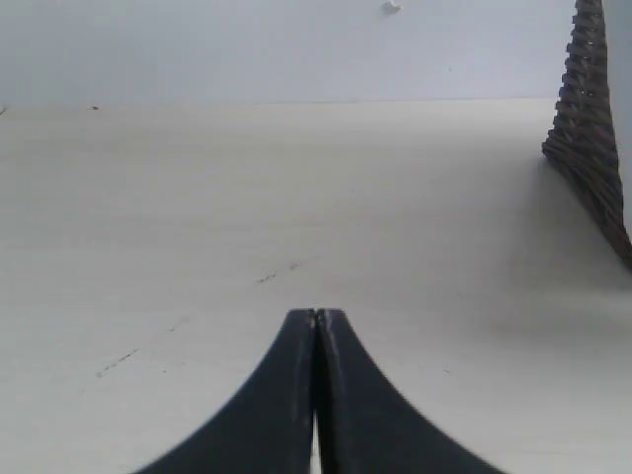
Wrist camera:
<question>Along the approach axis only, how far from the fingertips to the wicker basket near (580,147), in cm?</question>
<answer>Approx. 33.6 centimeters.</answer>
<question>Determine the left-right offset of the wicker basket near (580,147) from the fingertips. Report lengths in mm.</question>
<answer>Right 239 millimeters.</answer>
